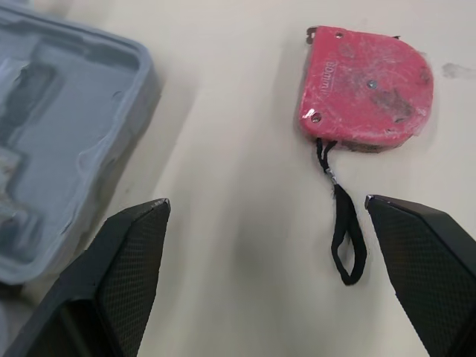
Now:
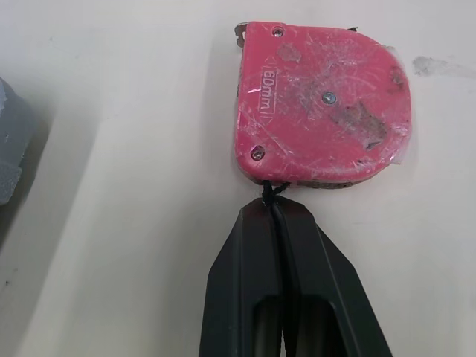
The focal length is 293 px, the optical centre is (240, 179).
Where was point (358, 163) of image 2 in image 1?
[388, 131]
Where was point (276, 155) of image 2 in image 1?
[329, 120]
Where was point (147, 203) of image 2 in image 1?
[230, 147]
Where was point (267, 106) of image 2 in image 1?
[326, 86]
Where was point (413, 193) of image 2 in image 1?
[428, 163]
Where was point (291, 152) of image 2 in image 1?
[340, 119]
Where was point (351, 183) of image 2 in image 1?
[380, 146]
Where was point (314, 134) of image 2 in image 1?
[358, 109]
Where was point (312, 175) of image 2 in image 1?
[353, 136]
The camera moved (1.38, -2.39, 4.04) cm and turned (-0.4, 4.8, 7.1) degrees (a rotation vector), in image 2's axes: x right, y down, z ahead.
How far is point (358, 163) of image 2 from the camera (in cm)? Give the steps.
Same point in image 1: (388, 131)
Lens distortion: small
Without the rotation = (388, 131) rotated by (0.4, -4.8, -7.1) degrees = (352, 115)
Disparity in y = 115 - 163 = -48 px
Pixels from centre = 115 - 179 = -64 px
Depth = (focal length * move down - pixels from centre * move ahead) / disparity = (293 * (-2.39) - (-64) * 4.04) / (-48) = (-700.27 - (-258.56)) / (-48) = -441.71 / (-48) = 9.2 cm
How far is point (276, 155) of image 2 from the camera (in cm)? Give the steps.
Same point in image 1: (329, 120)
Lens distortion: small
Without the rotation = (329, 120) rotated by (0.4, -4.8, -7.1) degrees = (295, 110)
Disparity in y = 110 - 155 = -45 px
Pixels from centre = 110 - 179 = -69 px
Depth = (focal length * move down - pixels from centre * move ahead) / disparity = (293 * (-2.39) - (-69) * 4.04) / (-45) = (-700.27 - (-278.76)) / (-45) = -421.51 / (-45) = 9.4 cm
